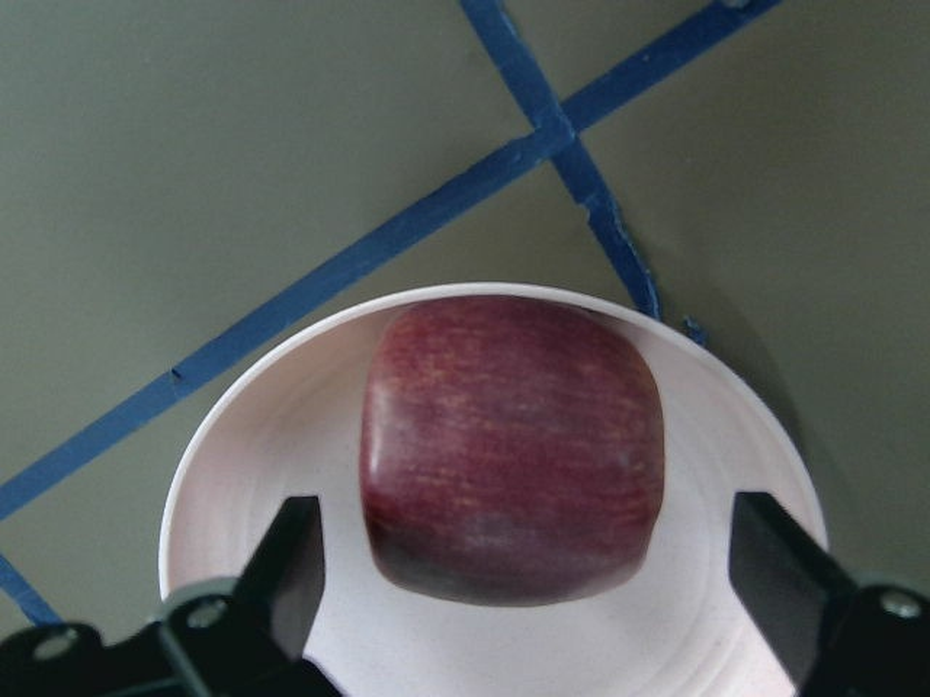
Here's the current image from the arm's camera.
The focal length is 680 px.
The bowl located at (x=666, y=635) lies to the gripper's right.
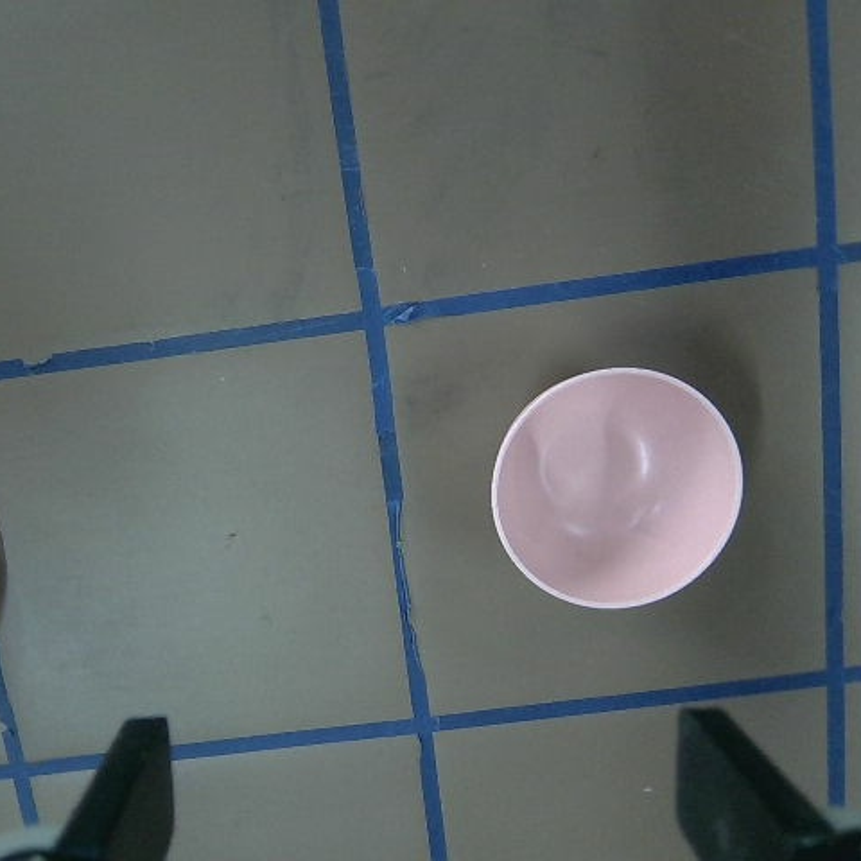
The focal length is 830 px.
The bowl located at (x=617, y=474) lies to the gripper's right.
